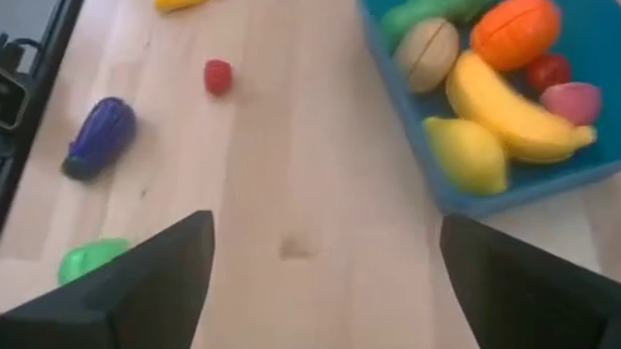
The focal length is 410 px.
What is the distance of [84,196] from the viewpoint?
1.072 ft

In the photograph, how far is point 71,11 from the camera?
41.8cm

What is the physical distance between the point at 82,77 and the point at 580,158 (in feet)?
1.359

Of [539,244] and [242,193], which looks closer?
[539,244]

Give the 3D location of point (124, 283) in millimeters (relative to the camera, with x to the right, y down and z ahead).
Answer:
(-30, 17, 64)

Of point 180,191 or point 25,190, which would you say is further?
point 25,190

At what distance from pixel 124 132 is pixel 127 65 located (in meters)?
0.085

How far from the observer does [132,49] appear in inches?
14.96

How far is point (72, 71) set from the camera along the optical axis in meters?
0.384

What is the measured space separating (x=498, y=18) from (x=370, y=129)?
0.109 metres

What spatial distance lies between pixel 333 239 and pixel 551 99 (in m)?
0.165

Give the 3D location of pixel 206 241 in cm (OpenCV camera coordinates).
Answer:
(-2.4, 1.5, 9.2)

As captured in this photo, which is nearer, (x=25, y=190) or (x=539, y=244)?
(x=539, y=244)

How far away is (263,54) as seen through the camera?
348 mm

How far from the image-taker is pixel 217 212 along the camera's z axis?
0.300 m

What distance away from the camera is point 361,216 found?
0.917 ft

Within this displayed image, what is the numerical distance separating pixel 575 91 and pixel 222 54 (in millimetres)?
268

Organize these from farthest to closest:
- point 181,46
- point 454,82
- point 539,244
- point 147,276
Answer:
point 181,46, point 454,82, point 539,244, point 147,276

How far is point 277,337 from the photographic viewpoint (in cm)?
25.9

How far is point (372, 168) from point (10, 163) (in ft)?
1.033

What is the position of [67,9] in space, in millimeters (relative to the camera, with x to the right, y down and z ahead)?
(-257, -175, 416)

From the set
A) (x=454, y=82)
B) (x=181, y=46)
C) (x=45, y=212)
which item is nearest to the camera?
(x=454, y=82)

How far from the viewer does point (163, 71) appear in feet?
1.185
